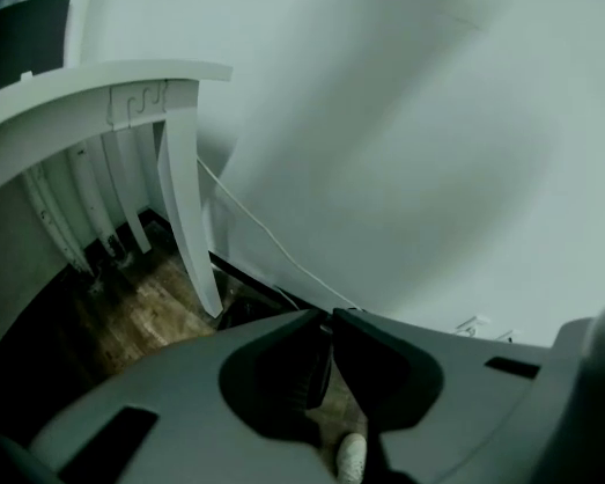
please estimate depth for the slanted leg seen at <186, 207> Answer: 285 mm.
Point <471, 173> vs point <337, 258>, which is nearer the lens? Answer: Point <471, 173>.
Point <244, 119> is how far from the camera? Answer: 330 mm.
Is it point <288, 200> or point <253, 114> that's closer to the camera? Answer: Point <253, 114>.
Which has the larger depth value, point <385, 137> or point <310, 295>? Answer: Point <310, 295>.
Estimate the real-world distance between point <385, 137> and the slanted leg seen at <186, 207>. Answer: 370 mm.
What distance is there between point <288, 200> and point <337, 258>? Answer: 200 mm.
